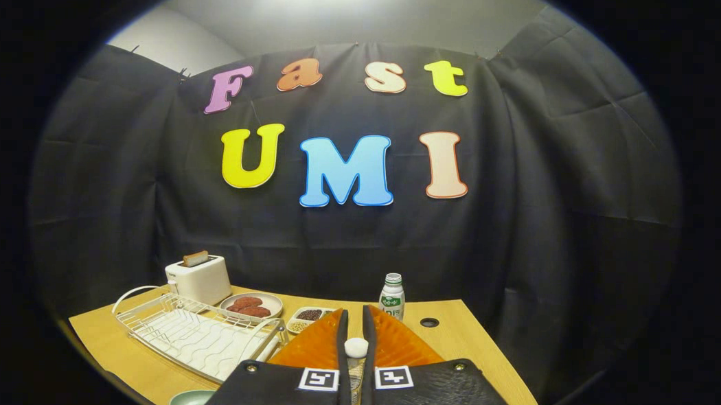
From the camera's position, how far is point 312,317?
535 mm

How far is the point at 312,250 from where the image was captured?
79.9 cm

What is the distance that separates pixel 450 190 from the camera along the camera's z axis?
31.20 inches

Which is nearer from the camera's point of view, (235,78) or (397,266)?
(397,266)

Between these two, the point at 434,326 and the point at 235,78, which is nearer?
the point at 434,326

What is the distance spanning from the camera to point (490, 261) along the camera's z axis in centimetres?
75.0

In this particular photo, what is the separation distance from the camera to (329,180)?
2.680 ft

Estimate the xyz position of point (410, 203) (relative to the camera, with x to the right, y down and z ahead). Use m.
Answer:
(0.180, 0.003, 0.799)

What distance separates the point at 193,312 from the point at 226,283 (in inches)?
7.63

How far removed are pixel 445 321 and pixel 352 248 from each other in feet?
1.421

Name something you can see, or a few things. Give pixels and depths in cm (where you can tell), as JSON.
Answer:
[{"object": "orange ribbed plate", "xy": [318, 345]}, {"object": "white wire dish rack", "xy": [198, 335]}, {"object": "white-ended spoon", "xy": [356, 347]}, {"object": "white toaster", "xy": [198, 278], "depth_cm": 49.7}, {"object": "wooden worktop", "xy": [455, 338], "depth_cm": 42.5}, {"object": "small bottle", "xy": [391, 297], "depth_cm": 44.6}]

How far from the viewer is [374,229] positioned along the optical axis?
0.798 metres

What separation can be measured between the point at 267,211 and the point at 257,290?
0.357 metres

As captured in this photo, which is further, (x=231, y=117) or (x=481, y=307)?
(x=231, y=117)

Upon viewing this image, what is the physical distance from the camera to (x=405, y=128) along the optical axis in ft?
2.706

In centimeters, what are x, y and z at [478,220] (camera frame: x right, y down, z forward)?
(44.9, 7.2, 77.4)

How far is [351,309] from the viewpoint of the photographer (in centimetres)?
62.9

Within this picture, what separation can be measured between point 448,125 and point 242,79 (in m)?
1.027
